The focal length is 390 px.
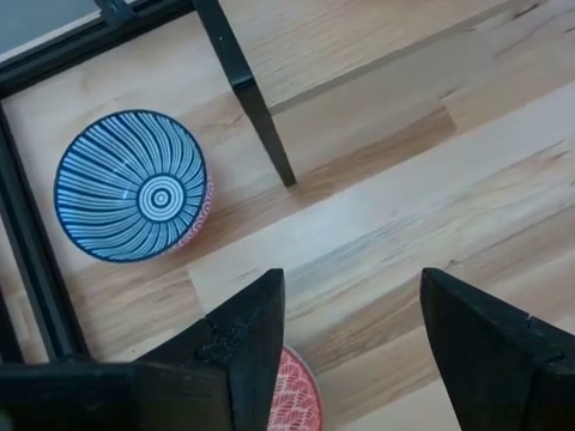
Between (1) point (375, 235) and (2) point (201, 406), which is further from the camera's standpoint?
(1) point (375, 235)

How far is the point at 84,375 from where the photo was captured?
3.6cm

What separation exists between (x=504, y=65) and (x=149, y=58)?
0.341m

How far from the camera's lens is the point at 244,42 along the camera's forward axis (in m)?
0.210

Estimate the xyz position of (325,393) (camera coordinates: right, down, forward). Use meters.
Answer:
(0.032, 0.148, 0.318)

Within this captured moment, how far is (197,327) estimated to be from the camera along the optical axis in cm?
7.2

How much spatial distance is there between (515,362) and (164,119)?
1.002 ft

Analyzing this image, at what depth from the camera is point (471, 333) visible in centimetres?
7.5

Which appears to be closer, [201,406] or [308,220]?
[201,406]

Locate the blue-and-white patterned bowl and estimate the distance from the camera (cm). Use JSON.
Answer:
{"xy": [133, 200], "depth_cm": 35.9}

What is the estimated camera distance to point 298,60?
206 millimetres

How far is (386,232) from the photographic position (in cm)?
33.4

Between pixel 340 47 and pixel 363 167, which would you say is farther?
pixel 363 167

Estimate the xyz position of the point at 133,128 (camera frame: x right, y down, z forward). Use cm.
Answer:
(-12.5, -7.1, 32.8)

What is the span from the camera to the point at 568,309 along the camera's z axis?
30.3cm

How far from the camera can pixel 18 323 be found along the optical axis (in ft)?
1.178

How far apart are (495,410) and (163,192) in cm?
33.1

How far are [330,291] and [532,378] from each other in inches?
10.94
